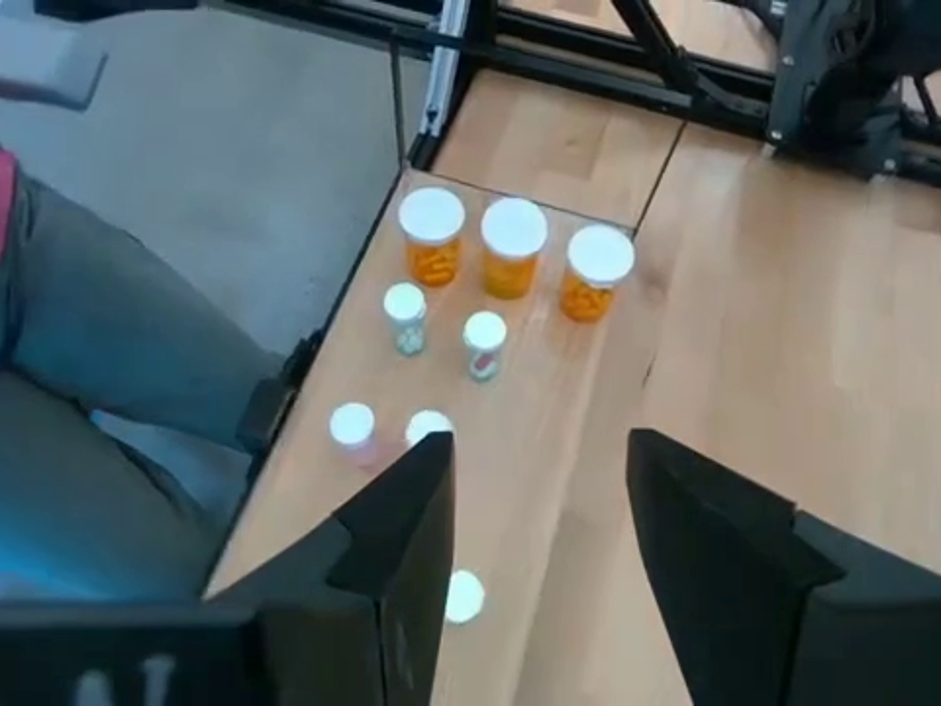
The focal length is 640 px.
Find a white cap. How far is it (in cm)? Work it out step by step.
Pixel: (600, 248)
Edges: (578, 231), (624, 277)
Size in pixels = sqrt((624 - 578)**2 + (277 - 231)**2) = 65 px
True size ~ 4.5 cm
Depth = focal length * true size / size in pixels = 640 * 4.5 / 65 = 44.3 cm
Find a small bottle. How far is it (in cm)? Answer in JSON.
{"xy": [404, 297], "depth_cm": 41.4}
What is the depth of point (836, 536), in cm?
6.8
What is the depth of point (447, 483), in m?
0.091
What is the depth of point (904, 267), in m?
0.569
